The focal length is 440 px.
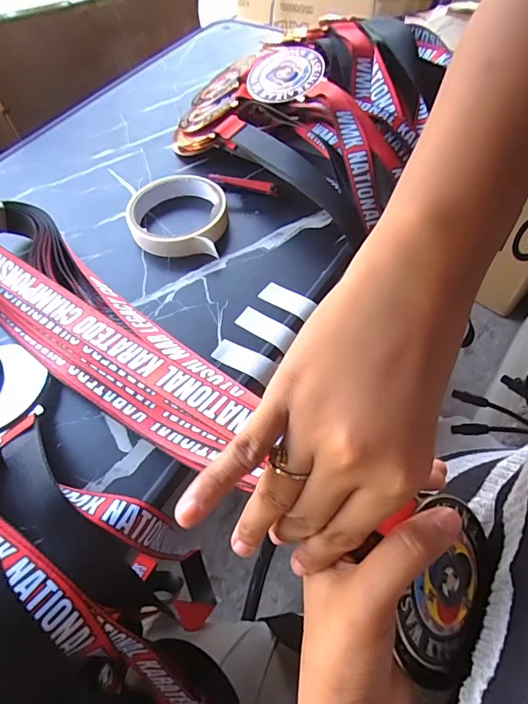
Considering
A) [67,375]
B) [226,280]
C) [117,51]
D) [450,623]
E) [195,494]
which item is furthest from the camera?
[117,51]

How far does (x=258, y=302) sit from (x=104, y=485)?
0.171 metres

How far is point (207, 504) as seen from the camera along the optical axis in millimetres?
168

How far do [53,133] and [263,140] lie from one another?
28.7cm

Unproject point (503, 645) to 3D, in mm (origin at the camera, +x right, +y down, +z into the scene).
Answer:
(101, 124, 186)

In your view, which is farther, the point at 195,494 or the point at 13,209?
the point at 13,209

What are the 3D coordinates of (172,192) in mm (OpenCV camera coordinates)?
(-88, -155, 426)

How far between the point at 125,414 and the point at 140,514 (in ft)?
0.205

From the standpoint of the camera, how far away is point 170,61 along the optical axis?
23.82 inches

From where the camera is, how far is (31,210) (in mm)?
392

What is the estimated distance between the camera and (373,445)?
0.534ft

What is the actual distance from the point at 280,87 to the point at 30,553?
442 millimetres

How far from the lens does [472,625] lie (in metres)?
0.217

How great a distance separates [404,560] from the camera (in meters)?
0.179

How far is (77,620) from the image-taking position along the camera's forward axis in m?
0.232

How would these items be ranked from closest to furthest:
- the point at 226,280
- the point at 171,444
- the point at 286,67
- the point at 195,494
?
the point at 195,494, the point at 171,444, the point at 226,280, the point at 286,67

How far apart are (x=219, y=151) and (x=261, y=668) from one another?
0.495 m

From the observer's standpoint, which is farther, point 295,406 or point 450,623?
point 450,623

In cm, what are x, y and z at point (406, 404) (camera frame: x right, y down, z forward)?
(5.5, 2.0, 16.8)

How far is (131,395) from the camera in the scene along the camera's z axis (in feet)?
0.936

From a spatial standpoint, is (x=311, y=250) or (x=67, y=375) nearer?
(x=67, y=375)

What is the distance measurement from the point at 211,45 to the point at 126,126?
0.241 meters

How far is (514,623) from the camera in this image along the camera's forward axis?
0.613 feet
